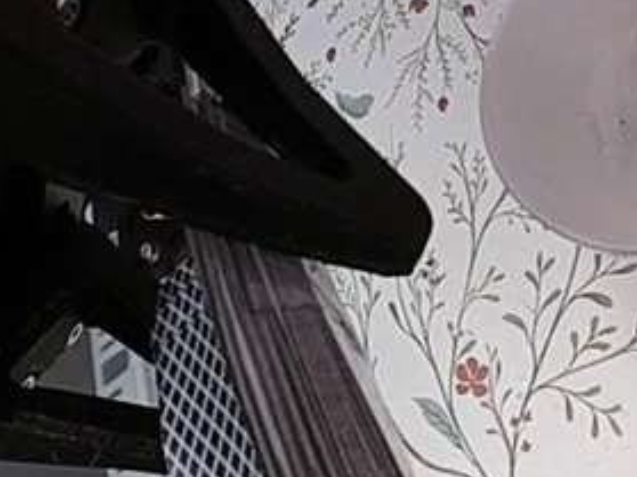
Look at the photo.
1. Compared with point (240, 110), is point (574, 110) farther from the camera? Answer yes or no.
Yes
2. What's the 3D distance point (240, 110) to point (350, 33)? A rough figure will do.
Around 28 cm
3. How much distance separates the camera from point (74, 457)? A rough figure will do.
Around 14 cm
4. Find the depth of point (350, 33). A rough figure will do.
Around 40 cm
5. ok so point (183, 338) and point (14, 99), which one is further away from the camera in this shot
Point (183, 338)
6. Depth estimate for point (101, 421), please. A rough figure will do.
Around 14 cm
7. What's the spatial distance between point (74, 457) and point (101, 421)? A rough figure will do.
Around 1 cm
